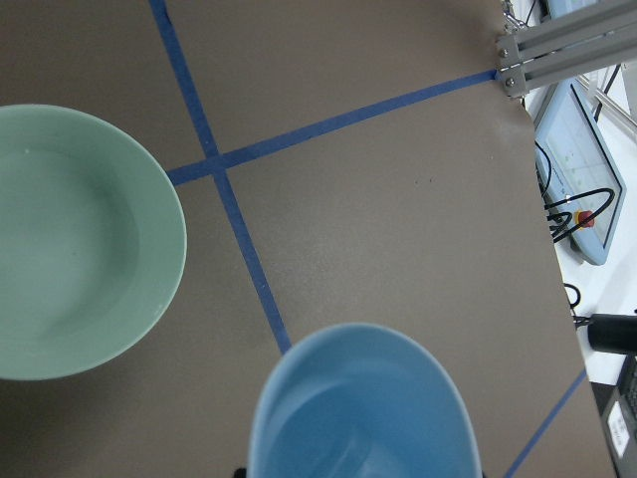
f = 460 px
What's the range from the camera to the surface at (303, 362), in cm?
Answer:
17.7 cm.
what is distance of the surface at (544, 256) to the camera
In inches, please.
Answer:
21.8 in.
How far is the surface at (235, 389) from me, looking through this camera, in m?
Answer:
0.297 m.
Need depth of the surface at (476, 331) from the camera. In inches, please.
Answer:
18.2 in.
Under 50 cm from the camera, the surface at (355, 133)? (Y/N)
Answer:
Y.
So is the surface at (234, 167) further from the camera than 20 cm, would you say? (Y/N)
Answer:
Y.
